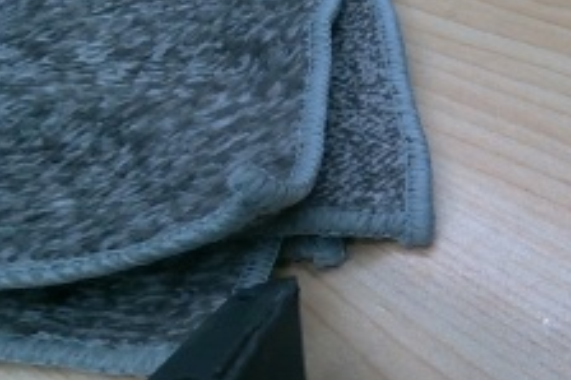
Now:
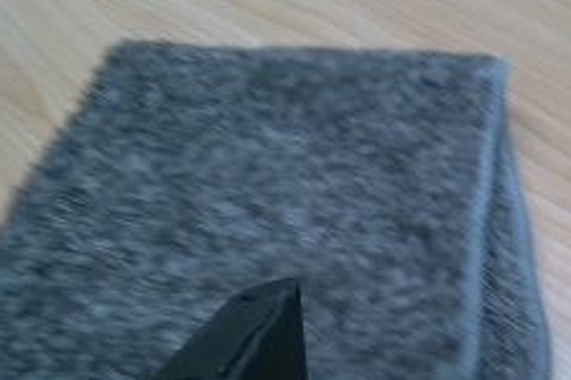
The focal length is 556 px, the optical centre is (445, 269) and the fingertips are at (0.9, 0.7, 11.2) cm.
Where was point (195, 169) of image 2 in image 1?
out of view
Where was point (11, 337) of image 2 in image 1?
out of view
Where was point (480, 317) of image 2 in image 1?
[326, 130]
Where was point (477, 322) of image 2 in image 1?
[322, 135]
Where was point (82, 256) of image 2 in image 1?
out of view
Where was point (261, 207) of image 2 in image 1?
[44, 45]
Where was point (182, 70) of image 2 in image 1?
out of view
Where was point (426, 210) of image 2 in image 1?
[260, 22]
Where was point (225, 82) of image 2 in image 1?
out of view
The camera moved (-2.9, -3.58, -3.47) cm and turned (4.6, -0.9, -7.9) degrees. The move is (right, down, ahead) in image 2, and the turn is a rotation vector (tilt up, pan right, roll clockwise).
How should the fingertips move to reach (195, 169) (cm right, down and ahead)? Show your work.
In image 1: out of view, so can't triangulate
Estimated depth ≈ 18.1 cm
Right of the camera = (x - centre x) × depth / focal length = (195 - 445) × 18.1 / 556 = -8.1 cm
Down from the camera = (y - centre y) × depth / focal length = (169 - 269) × 18.1 / 556 = -3.3 cm
Offset = (right, down, depth) - fingertips = (-8.1, -3.3, 18.1) - (0.9, 0.7, 11.2) = (-9.0, -4.0, 6.9) cm
Between the fingers? no
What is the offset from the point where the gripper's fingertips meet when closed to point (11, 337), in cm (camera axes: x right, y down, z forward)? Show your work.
In image 1: out of view, so can't triangulate
Estimated depth ≈ 14.2 cm
Right of the camera = (x - centre x) × depth / focal length = (11 - 445) × 14.2 / 556 = -11.1 cm
Down from the camera = (y - centre y) × depth / focal length = (337 - 269) × 14.2 / 556 = 1.7 cm
Offset = (right, down, depth) - fingertips = (-11.1, 1.7, 14.2) - (0.9, 0.7, 11.2) = (-12.0, 1.0, 3.0) cm
Between the fingers? no
